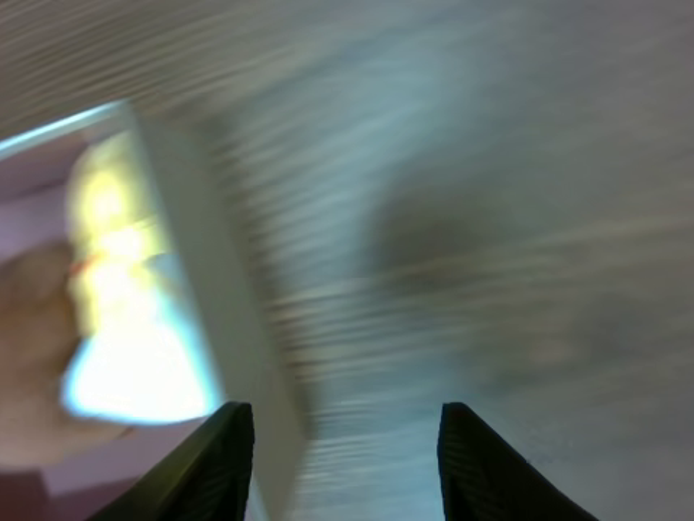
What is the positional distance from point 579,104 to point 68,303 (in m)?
0.262

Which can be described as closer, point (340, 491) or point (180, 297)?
point (180, 297)

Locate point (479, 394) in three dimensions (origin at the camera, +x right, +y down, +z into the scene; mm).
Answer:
(73, 74, 261)

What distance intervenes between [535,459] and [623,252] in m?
0.123

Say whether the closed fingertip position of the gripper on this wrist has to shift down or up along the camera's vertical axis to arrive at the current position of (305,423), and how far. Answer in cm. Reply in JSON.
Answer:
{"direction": "down", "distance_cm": 6.1}

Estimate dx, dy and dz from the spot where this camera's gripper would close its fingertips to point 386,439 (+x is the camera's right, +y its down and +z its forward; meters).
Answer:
(0.025, 0.069, 0.177)

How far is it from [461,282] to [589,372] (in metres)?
0.084

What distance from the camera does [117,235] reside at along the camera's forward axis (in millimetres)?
193

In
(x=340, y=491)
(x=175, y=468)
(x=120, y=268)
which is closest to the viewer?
(x=175, y=468)

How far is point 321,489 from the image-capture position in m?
0.282

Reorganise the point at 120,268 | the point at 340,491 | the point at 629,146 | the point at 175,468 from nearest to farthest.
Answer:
the point at 175,468 → the point at 120,268 → the point at 629,146 → the point at 340,491

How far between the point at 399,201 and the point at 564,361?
123 mm

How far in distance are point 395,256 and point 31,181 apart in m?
0.203

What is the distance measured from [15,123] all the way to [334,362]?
229 mm

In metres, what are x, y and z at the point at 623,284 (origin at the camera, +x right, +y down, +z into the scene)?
(0.142, 0.012, 0.243)

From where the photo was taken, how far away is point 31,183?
253 millimetres

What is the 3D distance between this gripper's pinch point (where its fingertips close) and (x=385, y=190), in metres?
0.170

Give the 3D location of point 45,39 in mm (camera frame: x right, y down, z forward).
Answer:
(-167, -122, 253)

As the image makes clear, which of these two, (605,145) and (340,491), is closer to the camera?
(605,145)

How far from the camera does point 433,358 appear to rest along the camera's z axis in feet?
0.854

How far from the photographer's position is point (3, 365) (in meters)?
0.210

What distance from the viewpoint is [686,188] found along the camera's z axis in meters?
0.232

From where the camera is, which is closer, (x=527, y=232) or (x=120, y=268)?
(x=120, y=268)

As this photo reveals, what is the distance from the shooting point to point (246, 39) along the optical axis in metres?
0.241

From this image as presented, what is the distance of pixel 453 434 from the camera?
8.2 cm

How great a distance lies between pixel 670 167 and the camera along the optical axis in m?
0.231

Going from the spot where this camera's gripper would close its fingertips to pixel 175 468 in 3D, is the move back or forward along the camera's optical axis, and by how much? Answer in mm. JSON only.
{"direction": "back", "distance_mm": 29}
